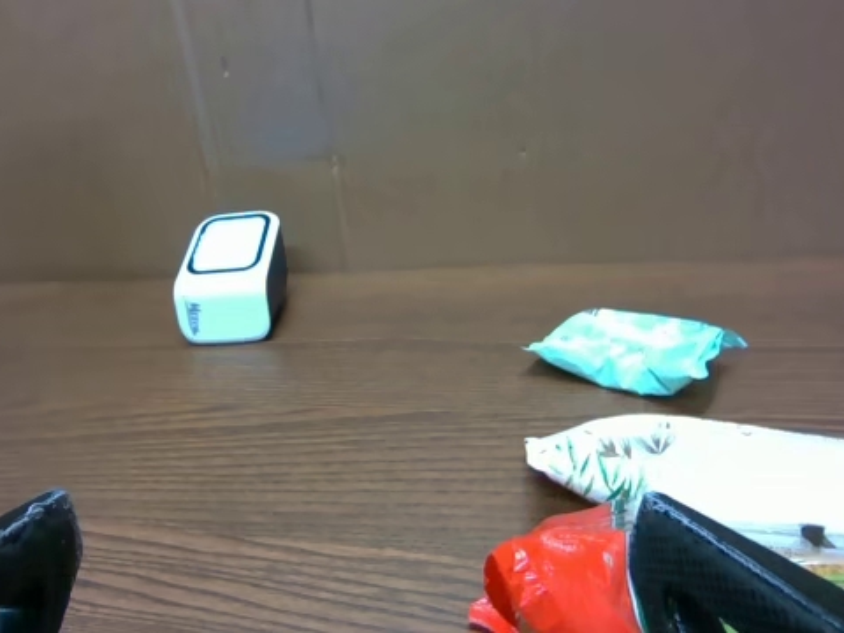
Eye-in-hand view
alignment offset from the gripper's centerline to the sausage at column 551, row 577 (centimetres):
7.5 to the right; 10.8 down
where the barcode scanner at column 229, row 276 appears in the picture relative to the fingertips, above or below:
above
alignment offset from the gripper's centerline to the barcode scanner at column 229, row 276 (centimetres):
11.3 to the left; 11.2 down
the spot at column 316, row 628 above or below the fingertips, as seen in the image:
below
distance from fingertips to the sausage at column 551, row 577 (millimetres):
155
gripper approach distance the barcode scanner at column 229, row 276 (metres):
0.410
